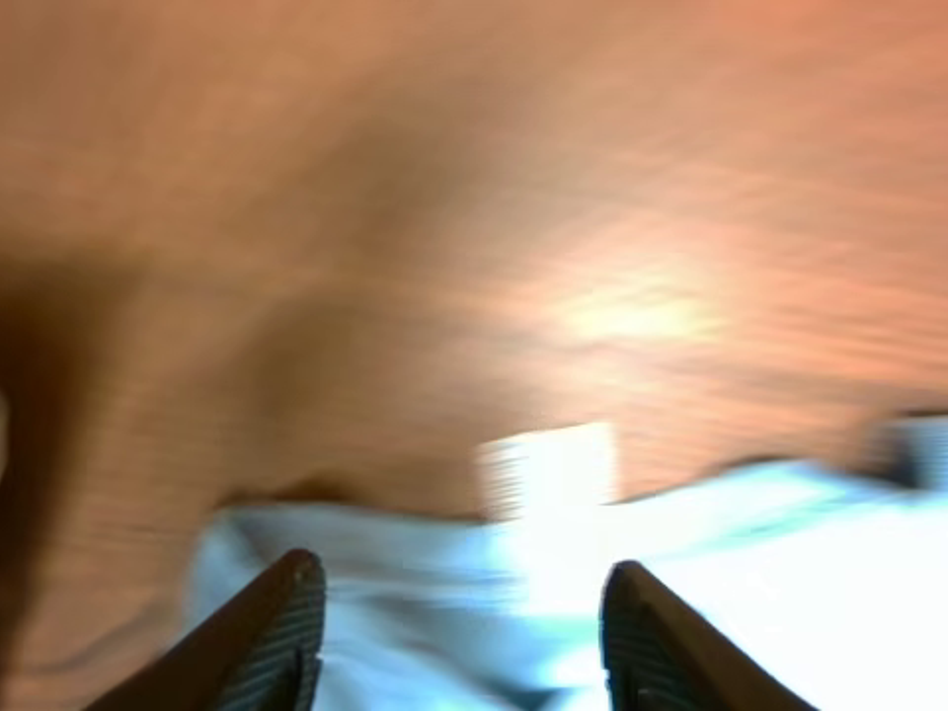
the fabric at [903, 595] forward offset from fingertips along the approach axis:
6 cm
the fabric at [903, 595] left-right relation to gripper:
right
